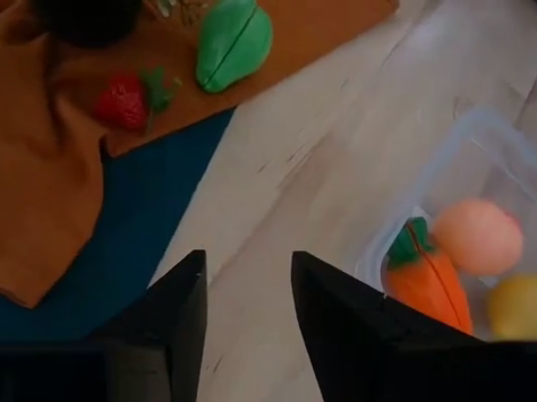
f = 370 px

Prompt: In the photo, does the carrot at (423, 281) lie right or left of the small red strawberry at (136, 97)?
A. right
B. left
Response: A

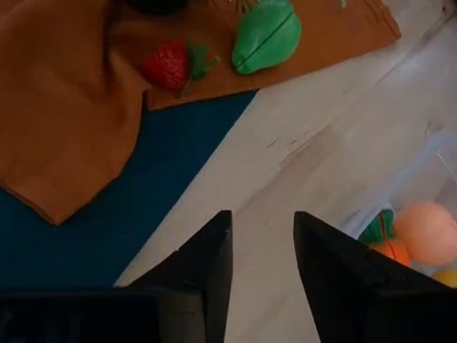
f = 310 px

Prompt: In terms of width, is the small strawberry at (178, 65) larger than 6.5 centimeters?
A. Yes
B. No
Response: B

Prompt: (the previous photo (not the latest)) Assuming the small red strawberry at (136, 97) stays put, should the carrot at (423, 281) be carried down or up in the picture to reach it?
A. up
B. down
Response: A

